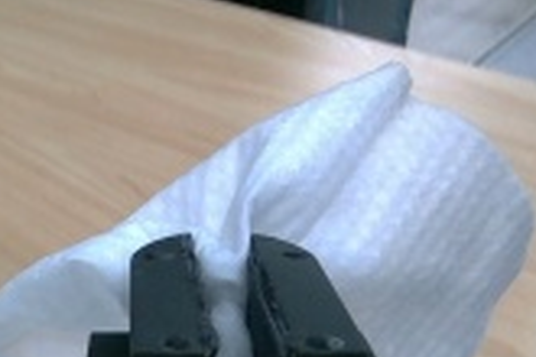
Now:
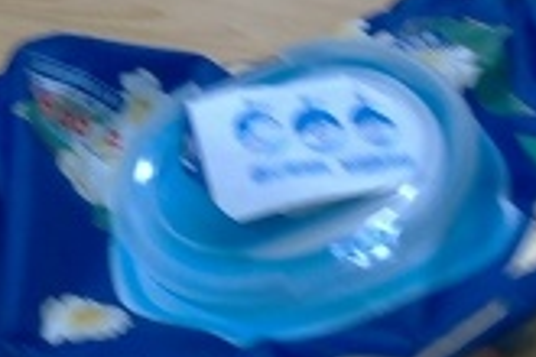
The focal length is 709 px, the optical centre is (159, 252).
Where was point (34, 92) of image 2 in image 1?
out of view
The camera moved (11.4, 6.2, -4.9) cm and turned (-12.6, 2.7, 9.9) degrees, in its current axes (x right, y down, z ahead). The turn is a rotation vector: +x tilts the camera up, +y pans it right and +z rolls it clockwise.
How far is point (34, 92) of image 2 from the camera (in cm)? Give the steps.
Same point in image 1: out of view, so can't triangulate
Estimated depth ≈ 19.8 cm
